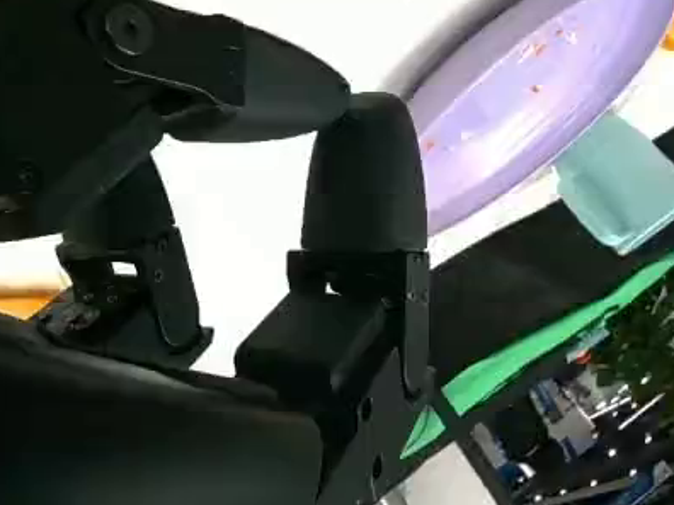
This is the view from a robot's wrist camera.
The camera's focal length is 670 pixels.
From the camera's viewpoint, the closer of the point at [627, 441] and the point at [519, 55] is the point at [519, 55].
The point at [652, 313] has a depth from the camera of 402.5 centimetres.
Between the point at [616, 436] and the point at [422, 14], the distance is 489.7 centimetres.
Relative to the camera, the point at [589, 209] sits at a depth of 52.1 centimetres.
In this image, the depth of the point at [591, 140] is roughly 52.6 centimetres.
